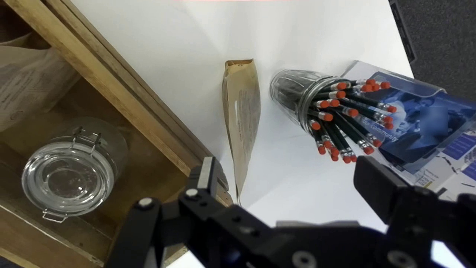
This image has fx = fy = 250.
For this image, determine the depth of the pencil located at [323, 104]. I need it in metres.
0.250 m
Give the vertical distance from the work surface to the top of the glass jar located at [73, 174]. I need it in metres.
0.109 m
